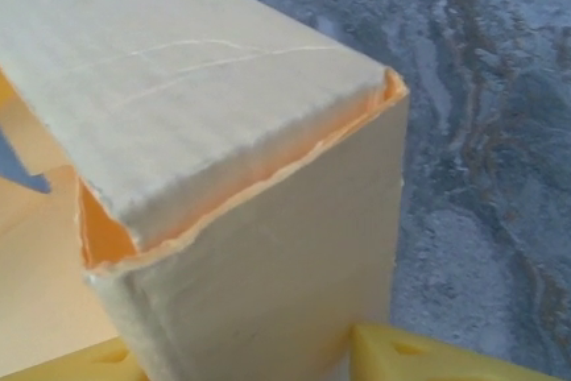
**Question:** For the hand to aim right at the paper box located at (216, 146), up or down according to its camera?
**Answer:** In the wrist camera image, pointing straight at the paper box requires the gripper to move up.

